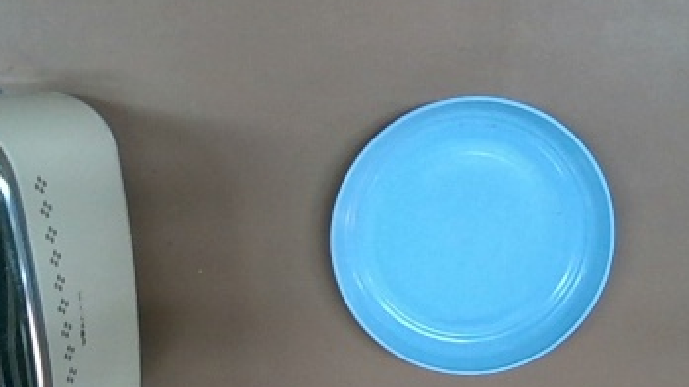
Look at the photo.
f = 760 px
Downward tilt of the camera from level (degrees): 81
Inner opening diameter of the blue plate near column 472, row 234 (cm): 19
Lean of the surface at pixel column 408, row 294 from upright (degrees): 89
